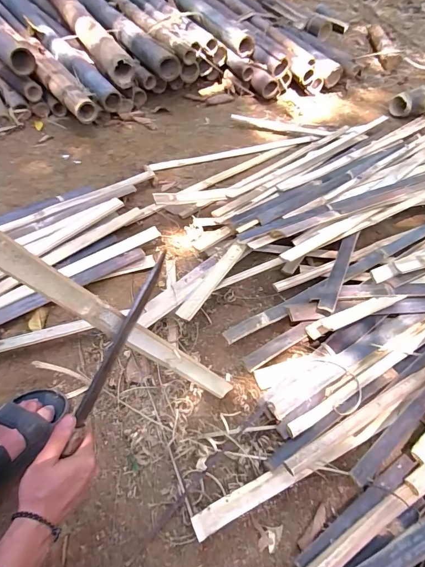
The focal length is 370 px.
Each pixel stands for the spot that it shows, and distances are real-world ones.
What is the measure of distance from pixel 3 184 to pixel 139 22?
0.89 m

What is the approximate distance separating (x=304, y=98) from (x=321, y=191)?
759 millimetres

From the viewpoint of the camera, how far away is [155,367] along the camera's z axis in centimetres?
73.0

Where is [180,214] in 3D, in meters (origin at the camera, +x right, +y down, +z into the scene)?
(-0.089, -0.195, 1.031)

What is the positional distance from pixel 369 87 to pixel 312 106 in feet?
1.32

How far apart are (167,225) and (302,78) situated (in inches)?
38.08

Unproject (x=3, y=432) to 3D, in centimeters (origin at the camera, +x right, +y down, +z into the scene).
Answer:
(-33.5, 23.8, 58.8)

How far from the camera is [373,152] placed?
122.5 centimetres

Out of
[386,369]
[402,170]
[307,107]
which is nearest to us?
[386,369]

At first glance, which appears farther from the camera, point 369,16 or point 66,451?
point 369,16

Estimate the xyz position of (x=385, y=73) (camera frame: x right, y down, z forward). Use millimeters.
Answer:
(835, -1011, 1763)

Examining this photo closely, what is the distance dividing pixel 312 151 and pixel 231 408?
35.70 inches

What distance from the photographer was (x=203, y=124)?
135.4 centimetres

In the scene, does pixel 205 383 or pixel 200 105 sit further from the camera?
pixel 200 105

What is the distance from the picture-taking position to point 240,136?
1312 mm

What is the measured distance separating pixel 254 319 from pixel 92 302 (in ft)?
1.35

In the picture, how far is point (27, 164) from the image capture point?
1142 mm

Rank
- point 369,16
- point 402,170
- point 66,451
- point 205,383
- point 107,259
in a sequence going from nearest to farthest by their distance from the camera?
point 66,451 → point 205,383 → point 107,259 → point 402,170 → point 369,16

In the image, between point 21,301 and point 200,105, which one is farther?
point 200,105

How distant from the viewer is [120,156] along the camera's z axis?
4.008 feet

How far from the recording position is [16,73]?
1248mm

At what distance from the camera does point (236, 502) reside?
1.804ft

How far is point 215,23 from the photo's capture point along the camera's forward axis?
1479 mm
